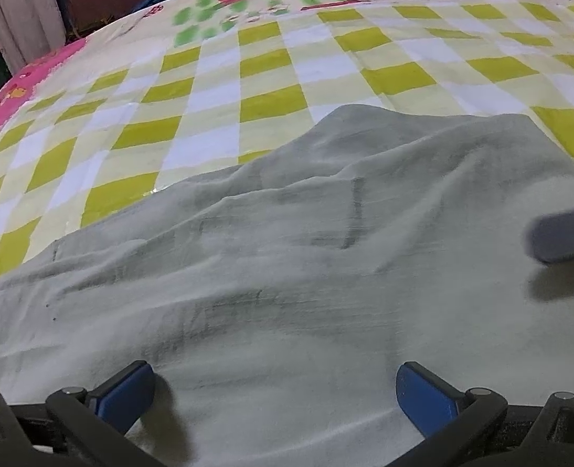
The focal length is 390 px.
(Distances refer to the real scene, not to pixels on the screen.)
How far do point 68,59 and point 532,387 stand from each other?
1115 millimetres

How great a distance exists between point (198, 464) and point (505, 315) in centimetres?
13.5

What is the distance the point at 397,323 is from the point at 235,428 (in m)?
0.075

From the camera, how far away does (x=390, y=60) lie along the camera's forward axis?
1.124 ft

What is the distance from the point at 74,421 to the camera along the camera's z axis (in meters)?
0.073

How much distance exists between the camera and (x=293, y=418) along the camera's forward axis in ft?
0.437

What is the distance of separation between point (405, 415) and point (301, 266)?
79 millimetres

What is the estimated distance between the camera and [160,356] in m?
0.152

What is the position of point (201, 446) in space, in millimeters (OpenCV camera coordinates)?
(-32, 79, 129)

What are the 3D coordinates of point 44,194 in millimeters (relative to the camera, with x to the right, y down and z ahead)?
(-211, -39, 297)

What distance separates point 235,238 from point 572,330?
0.162m

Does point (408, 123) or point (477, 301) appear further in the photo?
point (408, 123)

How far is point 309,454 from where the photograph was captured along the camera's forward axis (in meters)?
0.122

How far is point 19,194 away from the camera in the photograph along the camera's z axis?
1.050 feet

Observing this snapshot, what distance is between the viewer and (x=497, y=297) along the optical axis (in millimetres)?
148

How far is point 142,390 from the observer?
0.408ft

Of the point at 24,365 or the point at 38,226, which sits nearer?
the point at 24,365

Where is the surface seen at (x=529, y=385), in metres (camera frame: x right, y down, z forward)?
(0.093, 0.055, 0.120)

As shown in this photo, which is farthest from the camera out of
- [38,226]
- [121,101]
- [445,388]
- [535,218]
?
[121,101]

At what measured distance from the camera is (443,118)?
0.218 metres

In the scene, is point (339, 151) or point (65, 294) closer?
point (65, 294)

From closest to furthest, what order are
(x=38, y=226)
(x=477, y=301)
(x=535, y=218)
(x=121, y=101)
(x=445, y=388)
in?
(x=445, y=388)
(x=477, y=301)
(x=535, y=218)
(x=38, y=226)
(x=121, y=101)

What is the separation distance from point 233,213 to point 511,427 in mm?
161
